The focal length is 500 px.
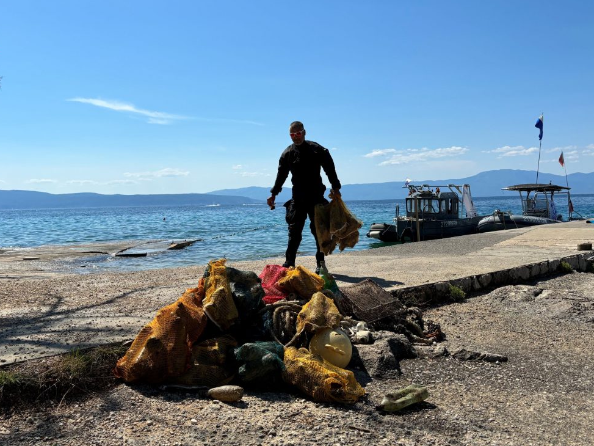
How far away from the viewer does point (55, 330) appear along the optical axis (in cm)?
433

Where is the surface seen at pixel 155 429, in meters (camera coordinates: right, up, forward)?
(-0.83, -1.22, 2.95)

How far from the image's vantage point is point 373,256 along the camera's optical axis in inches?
374

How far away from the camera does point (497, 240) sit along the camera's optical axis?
12540 millimetres

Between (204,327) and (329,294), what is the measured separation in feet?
4.20

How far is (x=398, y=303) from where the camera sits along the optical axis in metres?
5.35

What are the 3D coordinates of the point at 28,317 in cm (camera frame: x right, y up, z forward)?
(-260, -92, 489)

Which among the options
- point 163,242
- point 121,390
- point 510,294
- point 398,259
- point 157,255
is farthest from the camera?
point 163,242

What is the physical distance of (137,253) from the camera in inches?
688

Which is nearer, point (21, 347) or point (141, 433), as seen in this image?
point (141, 433)

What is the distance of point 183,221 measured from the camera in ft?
181

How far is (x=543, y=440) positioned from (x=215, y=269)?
2737 millimetres

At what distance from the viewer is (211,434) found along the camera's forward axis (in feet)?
9.55

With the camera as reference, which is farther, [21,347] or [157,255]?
[157,255]

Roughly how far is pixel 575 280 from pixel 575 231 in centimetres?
661

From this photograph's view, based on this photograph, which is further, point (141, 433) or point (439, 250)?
point (439, 250)

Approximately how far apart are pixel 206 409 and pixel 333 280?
2.02 metres

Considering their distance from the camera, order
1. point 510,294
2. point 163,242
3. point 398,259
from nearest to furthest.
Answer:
point 510,294 < point 398,259 < point 163,242

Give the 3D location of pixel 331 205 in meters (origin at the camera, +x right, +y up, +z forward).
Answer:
(0.46, 0.23, 6.61)

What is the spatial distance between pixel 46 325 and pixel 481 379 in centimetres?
381

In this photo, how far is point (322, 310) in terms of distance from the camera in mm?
4079

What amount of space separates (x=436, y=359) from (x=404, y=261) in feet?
14.4

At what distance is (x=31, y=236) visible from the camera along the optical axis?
34.5 m
